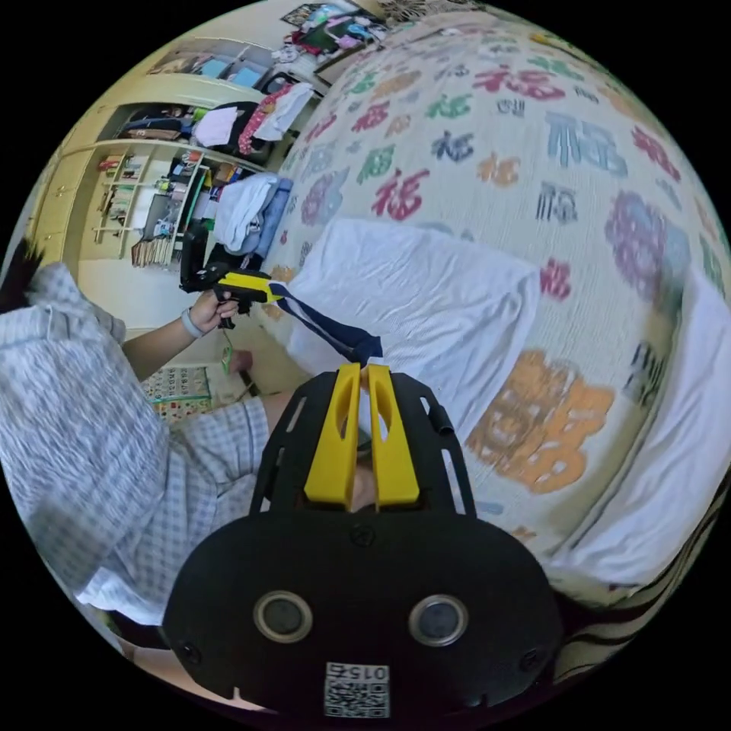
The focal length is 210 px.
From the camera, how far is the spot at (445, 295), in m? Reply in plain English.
The depth is 0.251m.
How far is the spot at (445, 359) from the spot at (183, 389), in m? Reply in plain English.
The distance is about 1.956m.
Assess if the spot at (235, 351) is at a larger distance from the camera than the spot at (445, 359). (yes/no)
yes
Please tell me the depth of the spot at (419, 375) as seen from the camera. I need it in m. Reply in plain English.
0.277m or so.
